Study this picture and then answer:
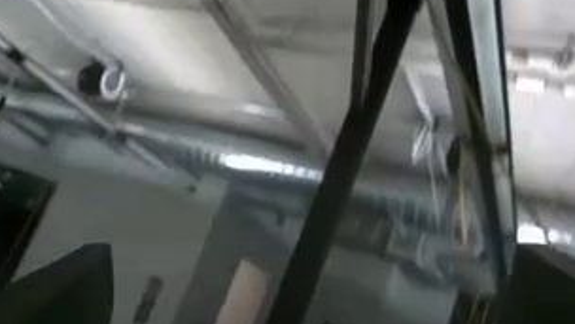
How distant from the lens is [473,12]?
1.671m

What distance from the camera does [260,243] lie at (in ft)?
16.979

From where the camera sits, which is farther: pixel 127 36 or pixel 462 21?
pixel 127 36

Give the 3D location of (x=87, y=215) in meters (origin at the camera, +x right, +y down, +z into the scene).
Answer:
(-1.730, 0.459, 5.226)

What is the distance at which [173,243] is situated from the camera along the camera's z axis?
514.4cm

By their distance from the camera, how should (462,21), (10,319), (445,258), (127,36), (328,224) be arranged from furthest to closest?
(445,258), (127,36), (462,21), (328,224), (10,319)

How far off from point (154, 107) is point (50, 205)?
4.161 ft

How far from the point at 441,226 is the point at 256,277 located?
5.048ft

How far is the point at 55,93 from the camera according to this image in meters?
4.799

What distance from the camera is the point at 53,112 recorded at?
17.408 feet

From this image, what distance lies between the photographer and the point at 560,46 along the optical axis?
8.341 ft

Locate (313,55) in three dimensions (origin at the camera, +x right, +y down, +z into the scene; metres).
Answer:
(0.143, -0.610, 3.548)

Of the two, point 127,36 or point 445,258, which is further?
point 445,258

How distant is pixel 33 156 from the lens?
536.4 cm

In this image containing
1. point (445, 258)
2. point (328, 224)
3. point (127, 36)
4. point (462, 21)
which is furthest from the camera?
point (445, 258)

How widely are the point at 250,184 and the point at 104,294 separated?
204.15 inches

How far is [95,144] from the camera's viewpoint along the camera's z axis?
547.7 cm

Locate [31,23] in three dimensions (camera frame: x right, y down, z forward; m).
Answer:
(-1.885, -1.014, 4.413)

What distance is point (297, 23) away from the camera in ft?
10.863

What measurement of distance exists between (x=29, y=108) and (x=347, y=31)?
3381mm

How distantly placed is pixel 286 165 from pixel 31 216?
222.7cm

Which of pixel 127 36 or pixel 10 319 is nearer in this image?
pixel 10 319

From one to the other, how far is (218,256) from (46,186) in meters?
1.642
